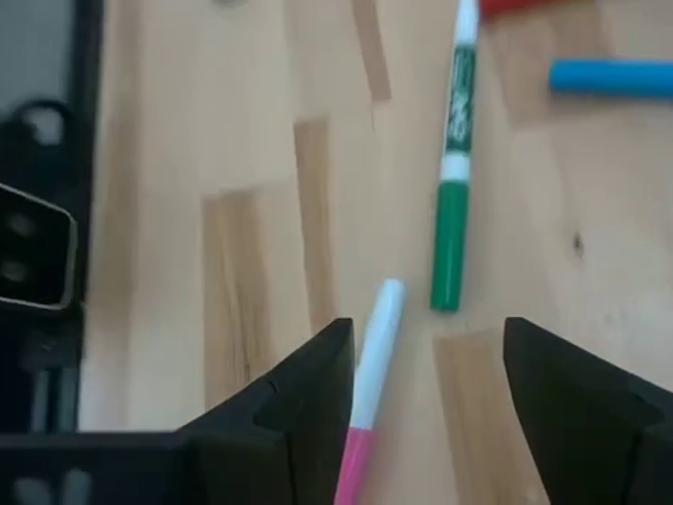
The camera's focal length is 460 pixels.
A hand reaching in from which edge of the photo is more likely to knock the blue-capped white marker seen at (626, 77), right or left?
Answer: Right
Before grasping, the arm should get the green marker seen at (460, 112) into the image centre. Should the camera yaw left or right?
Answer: Right
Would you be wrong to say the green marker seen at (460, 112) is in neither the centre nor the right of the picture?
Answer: Yes
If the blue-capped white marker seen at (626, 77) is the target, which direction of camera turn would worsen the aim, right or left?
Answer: Left
